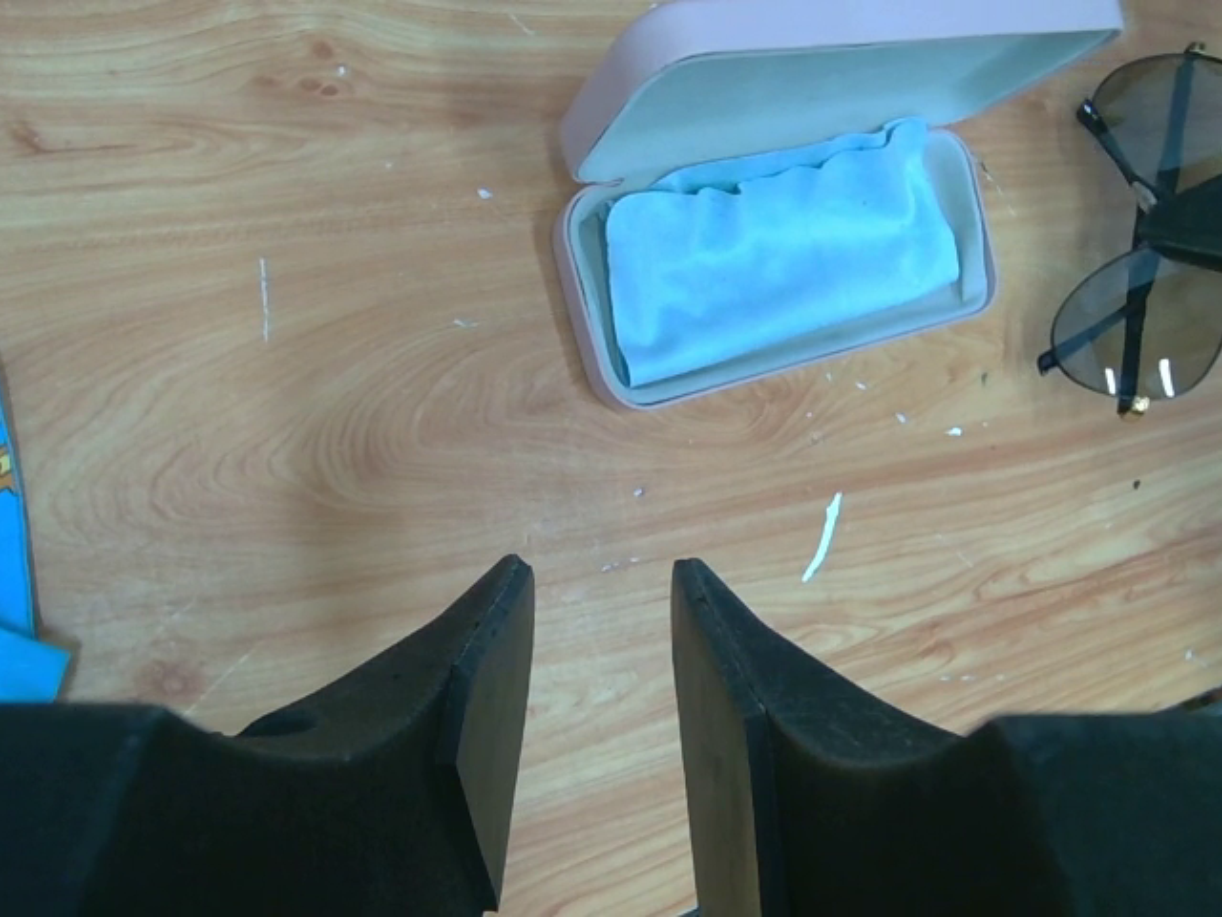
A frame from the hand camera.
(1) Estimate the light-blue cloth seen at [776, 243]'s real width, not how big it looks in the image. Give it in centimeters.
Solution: Around 5.9 centimeters across.
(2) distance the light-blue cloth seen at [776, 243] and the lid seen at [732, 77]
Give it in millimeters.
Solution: Straight line: 64 millimeters.
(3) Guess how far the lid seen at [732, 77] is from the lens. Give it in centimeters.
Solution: It's roughly 21.4 centimeters from the lens.
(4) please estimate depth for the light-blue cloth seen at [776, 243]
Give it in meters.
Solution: Approximately 0.266 meters.
